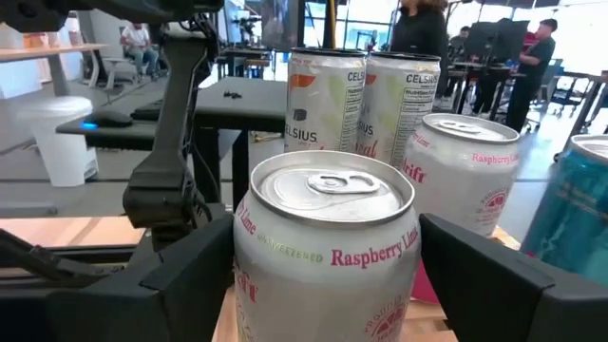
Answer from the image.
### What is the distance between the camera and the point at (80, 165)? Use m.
2.36 m.

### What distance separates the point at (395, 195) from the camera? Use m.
0.10 m.

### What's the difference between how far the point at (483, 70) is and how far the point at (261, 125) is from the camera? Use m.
3.05 m.

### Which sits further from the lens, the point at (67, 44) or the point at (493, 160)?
The point at (67, 44).

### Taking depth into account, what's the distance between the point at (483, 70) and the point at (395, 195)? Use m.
4.57 m.

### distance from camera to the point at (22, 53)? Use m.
1.85 m.

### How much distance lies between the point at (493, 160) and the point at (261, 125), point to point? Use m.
0.68 m.

